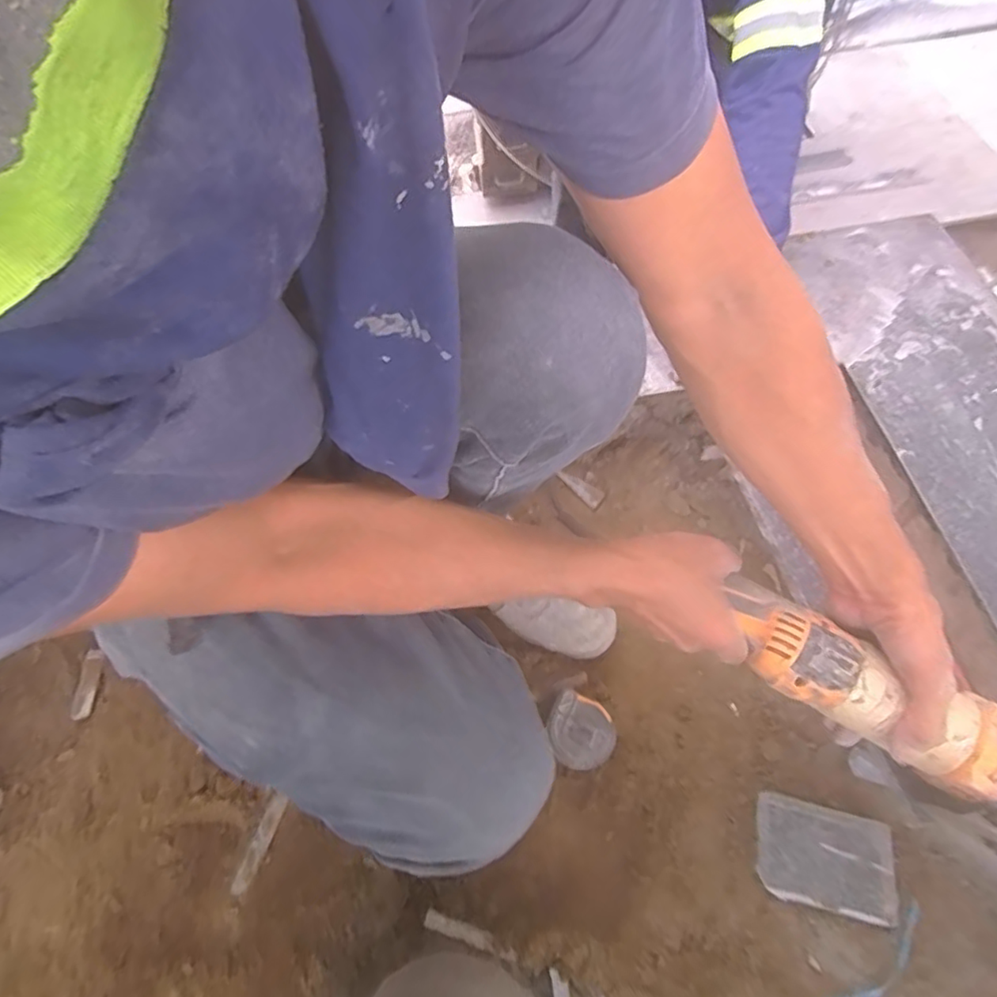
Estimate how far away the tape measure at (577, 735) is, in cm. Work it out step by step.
Edge pixels: (574, 690), (574, 771)
Physical size ≈ 8.3 cm
Size in the image = 771 − 690 = 81 px
Focal length ≈ 580 px
Distance = focal length × physical size / size in the image = 580 × 8.3 / 81 = 59.4 cm
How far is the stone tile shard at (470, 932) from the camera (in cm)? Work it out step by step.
Edge pixels: (424, 916), (516, 955)
Physical size ≈ 8.8 cm
Size in the image = √((516 − 424)² + (955 − 916)²) = 100 px
Distance = focal length × physical size / size in the image = 580 × 8.8 / 100 = 51.0 cm
